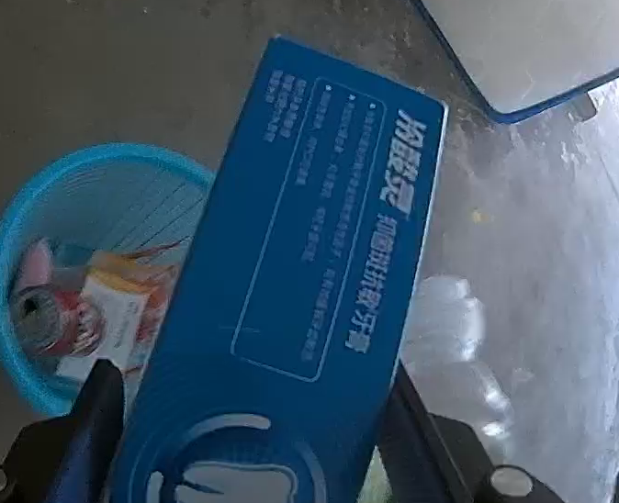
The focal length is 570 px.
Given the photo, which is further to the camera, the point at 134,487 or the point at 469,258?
the point at 469,258

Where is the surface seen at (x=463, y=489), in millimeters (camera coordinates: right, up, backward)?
(25, -38, -82)

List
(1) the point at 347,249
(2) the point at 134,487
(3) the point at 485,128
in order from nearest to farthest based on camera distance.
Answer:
(2) the point at 134,487, (1) the point at 347,249, (3) the point at 485,128

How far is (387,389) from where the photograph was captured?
0.347 ft

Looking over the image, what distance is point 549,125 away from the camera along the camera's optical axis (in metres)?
1.444

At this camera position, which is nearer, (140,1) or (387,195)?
(387,195)

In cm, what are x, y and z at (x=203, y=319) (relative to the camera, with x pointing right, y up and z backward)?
(-1.9, -1.3, -10.2)

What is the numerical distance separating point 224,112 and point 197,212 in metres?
0.304

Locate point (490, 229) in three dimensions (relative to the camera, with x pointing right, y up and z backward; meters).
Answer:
(0.377, 0.045, -1.132)

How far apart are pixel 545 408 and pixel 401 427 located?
1.209 metres

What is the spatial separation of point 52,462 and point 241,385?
1.43 inches

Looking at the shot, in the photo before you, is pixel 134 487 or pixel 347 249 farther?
pixel 347 249

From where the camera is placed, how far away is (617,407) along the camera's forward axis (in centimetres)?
141.3

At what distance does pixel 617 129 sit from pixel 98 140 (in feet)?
6.202

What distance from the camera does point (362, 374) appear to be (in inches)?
4.15

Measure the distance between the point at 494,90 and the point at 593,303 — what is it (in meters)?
0.646

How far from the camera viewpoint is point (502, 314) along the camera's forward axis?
1100mm

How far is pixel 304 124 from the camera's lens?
0.120 meters

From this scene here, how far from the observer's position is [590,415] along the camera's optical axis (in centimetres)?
129.0

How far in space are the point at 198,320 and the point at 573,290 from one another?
1416mm

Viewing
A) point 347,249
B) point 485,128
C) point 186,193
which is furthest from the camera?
point 485,128

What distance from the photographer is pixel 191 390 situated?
0.320 feet

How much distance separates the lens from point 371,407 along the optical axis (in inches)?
4.09
